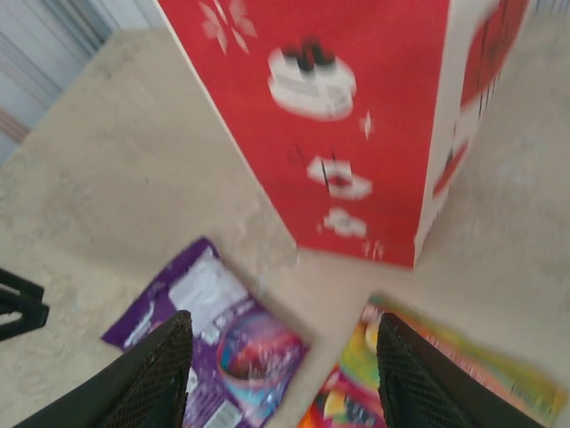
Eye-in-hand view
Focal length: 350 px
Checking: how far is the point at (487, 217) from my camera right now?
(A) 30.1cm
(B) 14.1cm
A
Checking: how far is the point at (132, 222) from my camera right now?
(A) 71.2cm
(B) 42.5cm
B
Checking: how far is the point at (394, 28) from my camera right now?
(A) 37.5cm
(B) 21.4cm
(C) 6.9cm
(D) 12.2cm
D
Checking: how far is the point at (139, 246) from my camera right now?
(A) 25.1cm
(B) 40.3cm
B
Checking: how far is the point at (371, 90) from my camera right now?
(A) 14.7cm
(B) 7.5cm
A
